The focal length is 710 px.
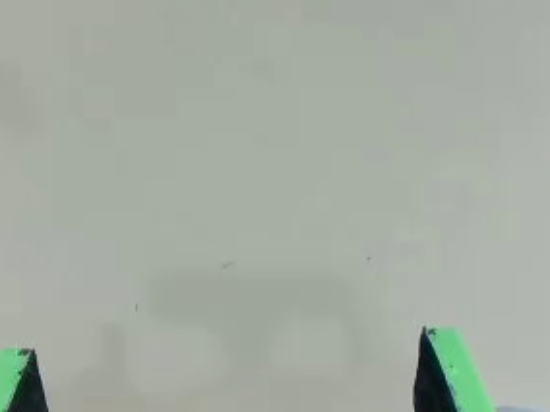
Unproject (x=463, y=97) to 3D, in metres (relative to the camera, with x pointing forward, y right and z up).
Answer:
(0.285, 0.079, 0.043)

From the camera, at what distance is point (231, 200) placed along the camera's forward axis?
26.7 centimetres

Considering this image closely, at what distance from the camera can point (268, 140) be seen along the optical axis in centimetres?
27.1

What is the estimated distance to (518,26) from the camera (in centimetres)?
29.2

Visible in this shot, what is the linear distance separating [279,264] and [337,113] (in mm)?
63

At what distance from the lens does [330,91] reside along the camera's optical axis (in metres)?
0.28

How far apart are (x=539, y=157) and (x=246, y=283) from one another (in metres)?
0.14

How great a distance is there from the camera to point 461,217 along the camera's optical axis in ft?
0.92

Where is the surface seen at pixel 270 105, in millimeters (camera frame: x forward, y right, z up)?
(272, -1, 39)

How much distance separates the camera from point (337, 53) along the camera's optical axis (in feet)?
0.91

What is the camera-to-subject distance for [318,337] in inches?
10.57

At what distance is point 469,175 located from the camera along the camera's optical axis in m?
0.28

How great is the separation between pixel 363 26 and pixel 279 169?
6.9 centimetres

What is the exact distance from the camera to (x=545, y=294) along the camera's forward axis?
28.4 centimetres

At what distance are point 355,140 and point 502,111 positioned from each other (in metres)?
0.07

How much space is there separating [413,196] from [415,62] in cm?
5.4

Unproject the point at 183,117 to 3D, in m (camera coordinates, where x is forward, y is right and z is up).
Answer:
(0.267, -0.035, 0.034)

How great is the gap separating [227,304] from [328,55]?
105 mm
